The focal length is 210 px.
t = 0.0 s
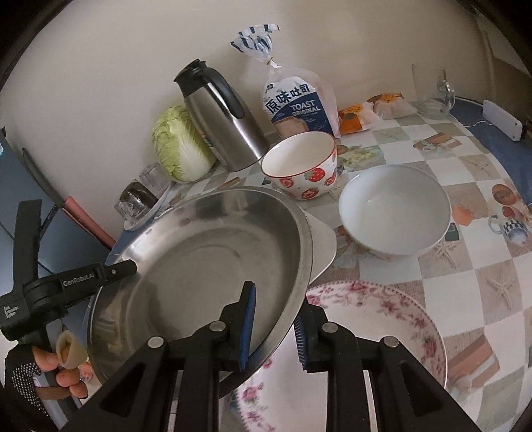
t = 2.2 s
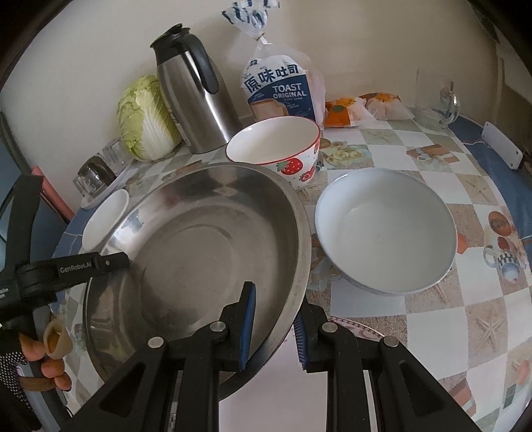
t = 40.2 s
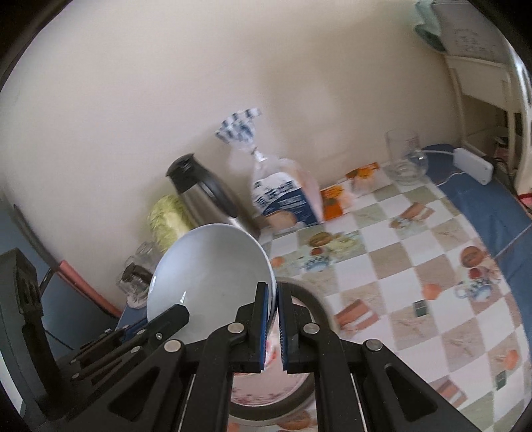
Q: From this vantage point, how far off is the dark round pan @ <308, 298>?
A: Its depth is about 273 mm.
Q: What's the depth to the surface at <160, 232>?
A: Approximately 471 mm.
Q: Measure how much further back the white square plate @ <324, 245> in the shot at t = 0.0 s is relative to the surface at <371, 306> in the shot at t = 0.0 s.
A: 45 mm behind.
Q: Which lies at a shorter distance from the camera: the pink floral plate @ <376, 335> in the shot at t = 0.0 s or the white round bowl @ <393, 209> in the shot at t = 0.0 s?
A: The pink floral plate is nearer the lens.
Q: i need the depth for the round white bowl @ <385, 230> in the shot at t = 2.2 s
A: I'd say 161 mm.
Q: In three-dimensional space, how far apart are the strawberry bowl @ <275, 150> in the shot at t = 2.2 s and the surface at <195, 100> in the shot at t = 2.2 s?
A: It's about 201 mm.
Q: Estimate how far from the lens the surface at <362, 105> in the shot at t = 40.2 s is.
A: Roughly 397 mm.
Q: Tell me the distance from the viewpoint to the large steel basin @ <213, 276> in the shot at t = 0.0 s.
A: About 182 mm.
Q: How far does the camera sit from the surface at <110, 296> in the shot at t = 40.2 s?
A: About 1149 mm.
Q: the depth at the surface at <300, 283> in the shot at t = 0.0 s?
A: 106 mm from the camera.
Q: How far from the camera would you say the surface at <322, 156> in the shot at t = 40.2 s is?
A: 498 mm or so.
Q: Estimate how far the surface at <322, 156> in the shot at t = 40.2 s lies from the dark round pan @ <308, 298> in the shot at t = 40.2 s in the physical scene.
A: I get 382 mm.
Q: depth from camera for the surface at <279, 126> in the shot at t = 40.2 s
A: It's about 456 mm away.
